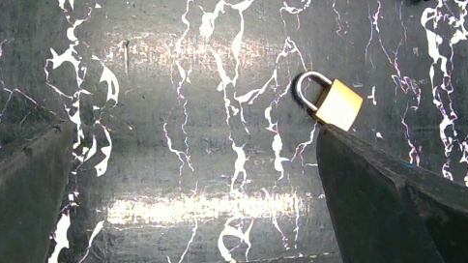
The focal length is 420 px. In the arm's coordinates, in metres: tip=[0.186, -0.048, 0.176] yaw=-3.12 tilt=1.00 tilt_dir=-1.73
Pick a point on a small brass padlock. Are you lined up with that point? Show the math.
Small brass padlock: pixel (336, 110)
Spot straight below the gripper: (134, 126)
Error right in the image ~ 0.160 m
Error up in the image ~ 0.013 m
Image right, in the arm's axes = (cos(yaw), sin(yaw)) = (cos(-3.12), sin(-3.12)) = (-1.000, -0.022)
Image up, in the arm's axes = (-sin(yaw), cos(yaw)) = (0.022, -1.000)
Move = error right * image right + error up * image up = 0.160 * (-1.000, -0.022) + 0.013 * (0.022, -1.000) = (-0.160, -0.017) m
Goal = tip + move = (0.186, -0.048) + (-0.160, -0.017) = (0.026, -0.065) m
Length of the move = sqrt((-0.160)**2 + (-0.017)**2) = 0.161 m
Lined up (within 0.02 m)? 0.161 >= 0.02, so no
